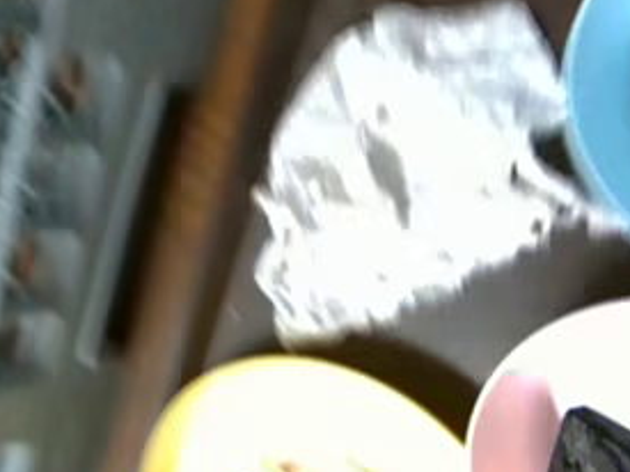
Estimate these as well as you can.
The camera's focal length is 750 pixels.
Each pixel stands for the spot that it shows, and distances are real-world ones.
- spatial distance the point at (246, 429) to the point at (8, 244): 141 millimetres.
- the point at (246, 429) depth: 350 millimetres.
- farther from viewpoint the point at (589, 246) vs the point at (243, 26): The point at (243, 26).
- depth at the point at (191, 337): 363 millimetres.
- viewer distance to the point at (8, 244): 284 millimetres.
